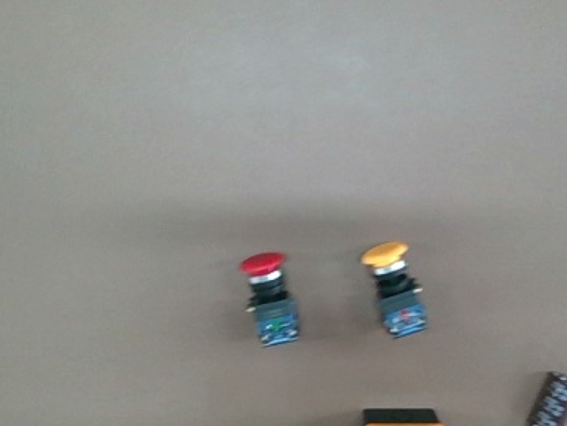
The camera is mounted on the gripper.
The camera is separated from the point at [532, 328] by 0.520 m.
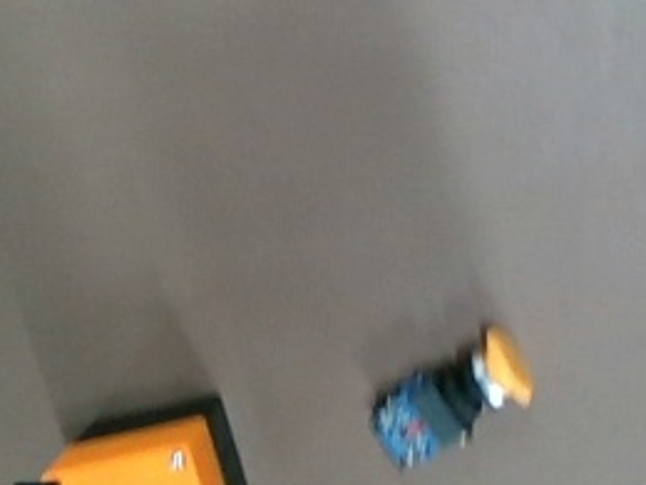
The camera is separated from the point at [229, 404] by 0.539 m.
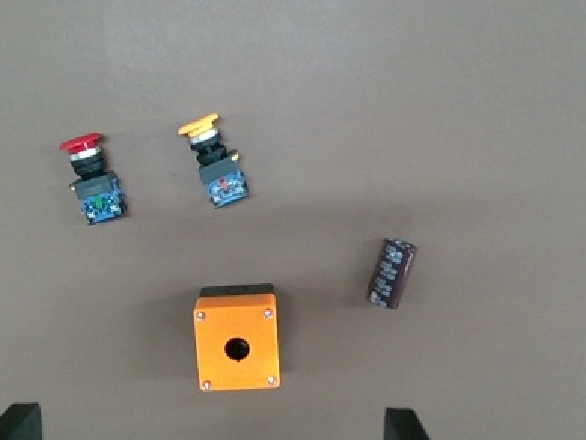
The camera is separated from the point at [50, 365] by 0.572 m.
